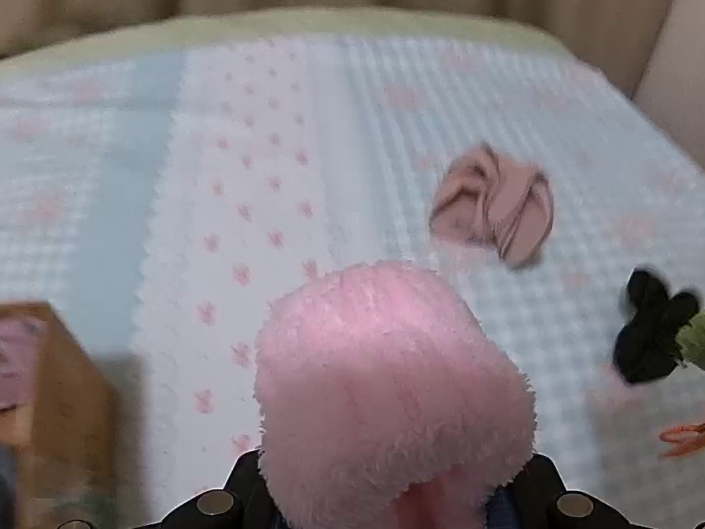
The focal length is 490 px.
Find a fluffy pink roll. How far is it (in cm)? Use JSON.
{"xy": [389, 408], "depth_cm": 7.6}
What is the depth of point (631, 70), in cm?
67.1
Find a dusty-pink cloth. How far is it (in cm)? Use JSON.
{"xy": [496, 205], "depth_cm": 32.7}
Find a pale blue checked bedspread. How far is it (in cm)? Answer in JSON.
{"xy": [80, 185], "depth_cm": 32.7}
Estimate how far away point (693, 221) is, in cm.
34.3
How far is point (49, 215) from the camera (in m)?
0.307
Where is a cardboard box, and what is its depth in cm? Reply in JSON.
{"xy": [72, 376], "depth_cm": 19.5}
